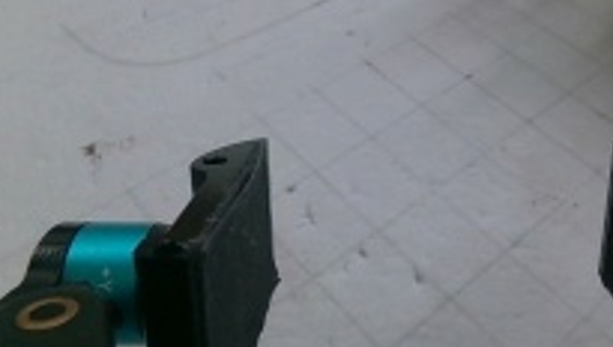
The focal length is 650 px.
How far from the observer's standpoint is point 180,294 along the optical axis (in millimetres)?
72

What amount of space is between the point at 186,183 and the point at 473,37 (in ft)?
0.34

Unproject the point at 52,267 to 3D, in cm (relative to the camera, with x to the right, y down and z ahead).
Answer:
(-2.9, 1.1, 8.0)

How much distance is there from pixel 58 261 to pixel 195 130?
0.10 meters

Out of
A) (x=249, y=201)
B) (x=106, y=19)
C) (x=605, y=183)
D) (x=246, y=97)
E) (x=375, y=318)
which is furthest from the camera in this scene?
(x=106, y=19)

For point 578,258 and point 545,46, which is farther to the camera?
point 545,46

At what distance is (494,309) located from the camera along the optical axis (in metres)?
0.14

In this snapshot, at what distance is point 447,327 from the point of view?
13.7 centimetres

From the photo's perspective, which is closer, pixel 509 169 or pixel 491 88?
pixel 509 169

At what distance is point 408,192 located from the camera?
0.531 feet

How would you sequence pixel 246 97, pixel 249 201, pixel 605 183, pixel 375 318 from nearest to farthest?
pixel 249 201 → pixel 375 318 → pixel 605 183 → pixel 246 97

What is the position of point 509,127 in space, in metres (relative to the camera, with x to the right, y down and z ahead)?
(0.057, -0.013, 0.177)

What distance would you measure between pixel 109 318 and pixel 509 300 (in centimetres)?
9.9

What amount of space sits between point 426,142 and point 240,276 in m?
0.10

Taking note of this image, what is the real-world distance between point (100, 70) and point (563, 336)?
143mm

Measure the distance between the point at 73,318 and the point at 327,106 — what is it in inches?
4.85

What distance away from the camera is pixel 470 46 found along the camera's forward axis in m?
0.20

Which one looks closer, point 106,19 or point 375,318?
point 375,318

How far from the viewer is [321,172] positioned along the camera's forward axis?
0.547ft

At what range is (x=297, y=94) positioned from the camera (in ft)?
0.61

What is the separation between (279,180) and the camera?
0.541ft

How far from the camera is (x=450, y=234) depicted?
0.504ft

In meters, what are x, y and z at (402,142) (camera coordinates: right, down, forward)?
(0.026, -0.009, 0.174)
